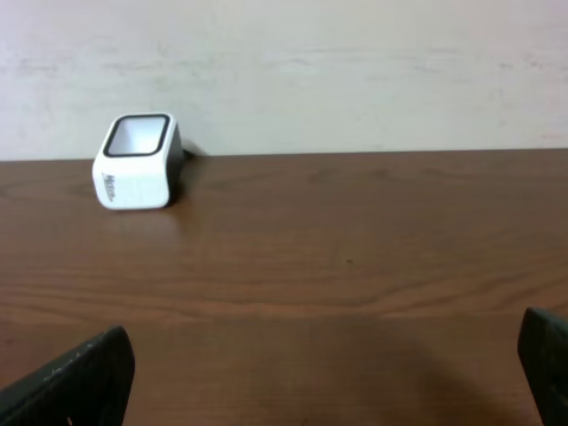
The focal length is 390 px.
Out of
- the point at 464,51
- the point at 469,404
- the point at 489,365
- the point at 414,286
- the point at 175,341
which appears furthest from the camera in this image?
the point at 464,51

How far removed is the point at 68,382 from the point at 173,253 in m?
0.35

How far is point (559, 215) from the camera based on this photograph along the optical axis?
1.389 ft

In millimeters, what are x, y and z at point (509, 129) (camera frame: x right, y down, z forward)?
(345, -128, 559)

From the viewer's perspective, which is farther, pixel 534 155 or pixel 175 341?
pixel 534 155

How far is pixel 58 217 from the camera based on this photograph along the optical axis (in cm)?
48.7

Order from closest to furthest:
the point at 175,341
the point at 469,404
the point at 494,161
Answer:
the point at 469,404
the point at 175,341
the point at 494,161

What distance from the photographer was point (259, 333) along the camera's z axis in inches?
12.29

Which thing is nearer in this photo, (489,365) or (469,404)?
(469,404)

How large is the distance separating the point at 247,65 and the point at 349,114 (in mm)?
160

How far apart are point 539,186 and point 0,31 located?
74.5 centimetres

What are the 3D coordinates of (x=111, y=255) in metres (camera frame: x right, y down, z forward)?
(-0.179, 0.044, 0.416)

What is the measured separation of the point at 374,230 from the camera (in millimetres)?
423

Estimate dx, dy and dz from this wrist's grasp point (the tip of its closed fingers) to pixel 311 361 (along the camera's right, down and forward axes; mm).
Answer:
(14, 76, 190)

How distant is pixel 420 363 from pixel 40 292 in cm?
34.1

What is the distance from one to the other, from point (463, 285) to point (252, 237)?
0.722 ft

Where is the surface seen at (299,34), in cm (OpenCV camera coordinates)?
(2.2, -23.7, 50.9)

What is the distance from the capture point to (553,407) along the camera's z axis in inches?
3.06

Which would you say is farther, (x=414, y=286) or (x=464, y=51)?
(x=464, y=51)

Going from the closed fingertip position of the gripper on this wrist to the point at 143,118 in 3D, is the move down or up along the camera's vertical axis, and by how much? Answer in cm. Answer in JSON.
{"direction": "up", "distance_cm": 15.5}

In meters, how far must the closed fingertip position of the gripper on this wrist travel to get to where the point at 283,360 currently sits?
0.21

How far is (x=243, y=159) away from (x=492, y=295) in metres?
0.41

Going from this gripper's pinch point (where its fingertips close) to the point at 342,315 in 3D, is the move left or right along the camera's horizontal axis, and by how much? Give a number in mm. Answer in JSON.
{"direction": "right", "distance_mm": 42}

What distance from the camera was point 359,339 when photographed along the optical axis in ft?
0.98

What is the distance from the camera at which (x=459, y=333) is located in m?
0.30

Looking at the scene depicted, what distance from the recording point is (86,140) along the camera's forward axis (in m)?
0.61

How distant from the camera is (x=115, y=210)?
49.0cm
